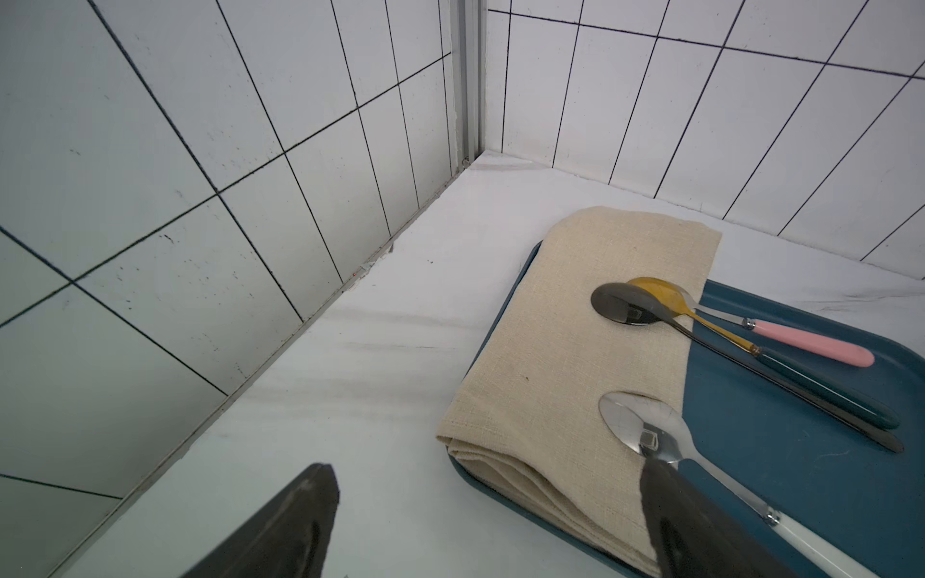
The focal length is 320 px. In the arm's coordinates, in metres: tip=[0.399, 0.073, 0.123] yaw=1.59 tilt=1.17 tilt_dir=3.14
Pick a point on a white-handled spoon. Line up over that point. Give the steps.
White-handled spoon: pixel (641, 430)
Spot straight below the gripper: (466, 525)
Offset right in the picture ≈ 0.109 m
Offset up in the picture ≈ 0.045 m
Picture right, in the arm's axes = (cos(yaw), sin(yaw)) = (cos(1.59), sin(1.59)) = (-0.019, 1.000)
Picture up, in the arm's axes = (-sin(yaw), cos(yaw)) = (-1.000, -0.019)
Move = offset right × picture right + offset up × picture up = 0.109 × (-0.019, 1.000) + 0.045 × (-1.000, -0.019) = (-0.047, 0.108) m
Goal = tip + move = (0.399, 0.073) + (-0.047, 0.108) = (0.352, 0.181) m
Distance to move = √((-0.047)² + 0.108²) = 0.118 m
Lined up already (within 0.02 m)? 0.118 ≥ 0.02, so no
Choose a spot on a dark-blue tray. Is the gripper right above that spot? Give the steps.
Dark-blue tray: pixel (776, 425)
Spot straight below the gripper: (466, 525)
Offset right in the picture ≈ 0.206 m
Offset up in the picture ≈ 0.051 m
Picture right, in the arm's axes = (cos(yaw), sin(yaw)) = (cos(1.59), sin(1.59)) = (-0.019, 1.000)
Picture up, in the arm's axes = (-sin(yaw), cos(yaw)) = (-1.000, -0.019)
Move = offset right × picture right + offset up × picture up = 0.206 × (-0.019, 1.000) + 0.051 × (-1.000, -0.019) = (-0.055, 0.205) m
Goal = tip + move = (0.399, 0.073) + (-0.055, 0.205) = (0.344, 0.278) m
Distance to move = √((-0.055)² + 0.205²) = 0.212 m
Lined up (within 0.02 m)? 0.212 ≥ 0.02, so no
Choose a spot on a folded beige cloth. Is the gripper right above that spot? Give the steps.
Folded beige cloth: pixel (576, 325)
Spot straight below the gripper: (466, 525)
Offset right in the picture ≈ 0.083 m
Offset up in the picture ≈ 0.118 m
Picture right, in the arm's axes = (cos(yaw), sin(yaw)) = (cos(1.59), sin(1.59)) = (-0.019, 1.000)
Picture up, in the arm's axes = (-sin(yaw), cos(yaw)) = (-1.000, -0.019)
Move = offset right × picture right + offset up × picture up = 0.083 × (-0.019, 1.000) + 0.118 × (-1.000, -0.019) = (-0.120, 0.081) m
Goal = tip + move = (0.399, 0.073) + (-0.120, 0.081) = (0.279, 0.154) m
Distance to move = √((-0.120)² + 0.081²) = 0.145 m
Lined up (within 0.02 m)? 0.145 ≥ 0.02, so no
